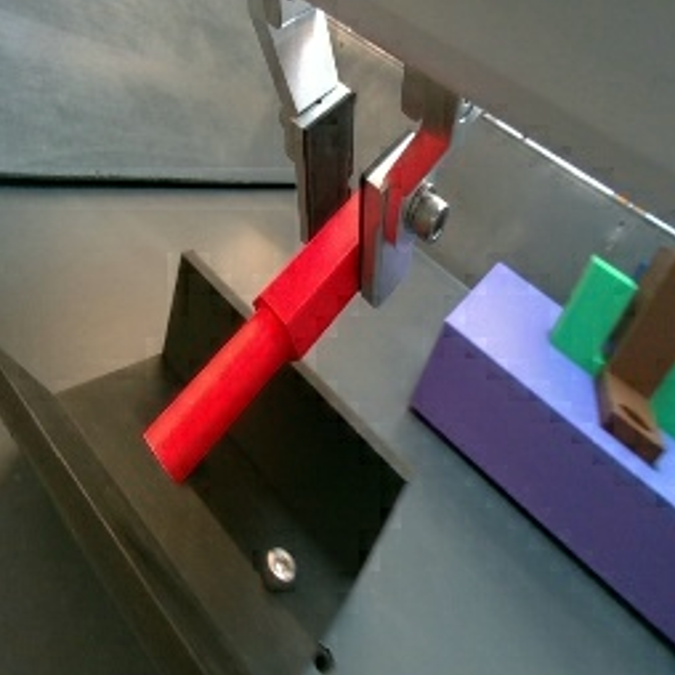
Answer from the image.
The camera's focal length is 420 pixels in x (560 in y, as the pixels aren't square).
**Question:** Looking at this photo, what's the depth of the spot at column 240, row 604?
**Answer:** Somewhere near 5.3 in.

**Question:** distance the spot at column 96, row 78 and the spot at column 57, row 134
**Answer:** 2.1 in

**Question:** Distance from camera to the spot at column 57, row 134 minus distance to the spot at column 179, row 562: what is it?
**Answer:** Around 5.4 in deeper.

